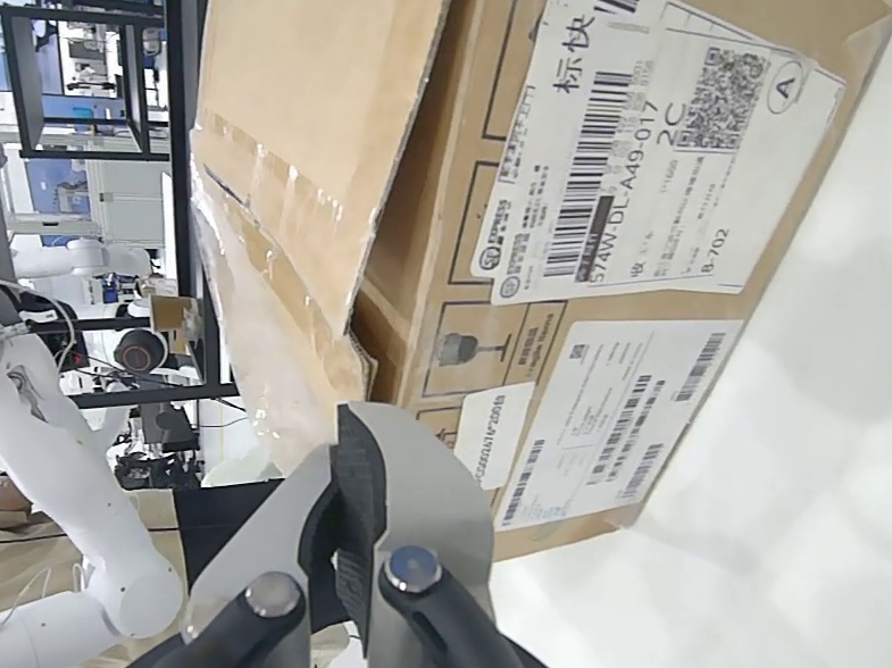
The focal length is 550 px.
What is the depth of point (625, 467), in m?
0.252
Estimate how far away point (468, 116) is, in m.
0.130
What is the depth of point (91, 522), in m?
0.607
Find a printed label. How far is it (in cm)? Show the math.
Location: (666, 135)
Edge pixels: (592, 294), (707, 15)
Span in the image = sqrt((707 - 592)**2 + (294 - 15)**2) = 302 px
Actual span ~ 8.2 cm
Distance = focal length * actual span / span in the image = 550 * 8.2 / 302 = 14.9 cm
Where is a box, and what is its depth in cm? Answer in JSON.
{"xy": [525, 115], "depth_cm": 13.5}
